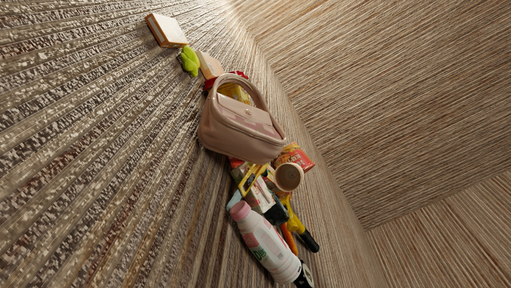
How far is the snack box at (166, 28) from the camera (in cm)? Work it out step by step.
Endpoints: (156, 13), (176, 48)
Real span ≈ 9.8 cm
Span in pixels = √((176 − 156)² + (48 − 13)²) = 40 px
Focal length ≈ 370 px
Depth = focal length × real span ÷ span in pixels = 370 × 9.8 ÷ 40 = 90.7 cm
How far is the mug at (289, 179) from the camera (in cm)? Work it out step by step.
Endpoints: (276, 187), (301, 166)
Real span ≈ 9.6 cm
Span in pixels = √((301 − 276)² + (187 − 166)²) = 33 px
Depth = focal length × real span ÷ span in pixels = 370 × 9.6 ÷ 33 = 107.6 cm
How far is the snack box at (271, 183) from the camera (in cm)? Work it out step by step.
Endpoints: (267, 165), (285, 195)
Real span ≈ 10.9 cm
Span in pixels = √((285 − 267)² + (195 − 165)²) = 35 px
Depth = focal length × real span ÷ span in pixels = 370 × 10.9 ÷ 35 = 115.2 cm
